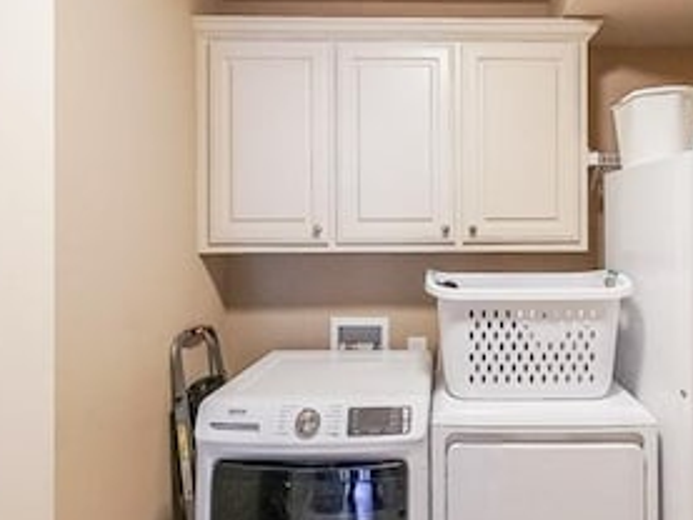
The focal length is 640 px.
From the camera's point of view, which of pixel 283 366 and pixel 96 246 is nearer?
pixel 96 246

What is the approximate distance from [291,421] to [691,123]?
157 cm

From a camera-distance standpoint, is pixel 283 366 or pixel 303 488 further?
pixel 283 366

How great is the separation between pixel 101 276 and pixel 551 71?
1.64 meters

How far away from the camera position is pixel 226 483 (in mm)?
1888

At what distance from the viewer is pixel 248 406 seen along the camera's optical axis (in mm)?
1881

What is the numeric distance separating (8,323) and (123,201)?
0.95 metres

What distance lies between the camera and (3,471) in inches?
37.9

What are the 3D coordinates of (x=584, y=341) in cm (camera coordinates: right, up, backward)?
(76, -25, -193)

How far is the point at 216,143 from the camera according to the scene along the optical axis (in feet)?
7.87

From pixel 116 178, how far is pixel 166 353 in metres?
0.62

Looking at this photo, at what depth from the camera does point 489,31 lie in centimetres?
225

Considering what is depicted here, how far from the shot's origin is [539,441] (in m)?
1.77

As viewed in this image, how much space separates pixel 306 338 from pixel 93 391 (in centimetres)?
109

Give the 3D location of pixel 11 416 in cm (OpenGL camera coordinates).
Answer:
(-45, -21, -98)

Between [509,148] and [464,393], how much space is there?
0.91m

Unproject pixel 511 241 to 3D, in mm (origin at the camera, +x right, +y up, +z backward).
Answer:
(632, 74, -2316)

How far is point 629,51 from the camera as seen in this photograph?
99.6 inches

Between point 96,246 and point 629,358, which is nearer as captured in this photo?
point 96,246

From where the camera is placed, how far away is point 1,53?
3.09ft

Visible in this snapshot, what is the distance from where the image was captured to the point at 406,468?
180cm
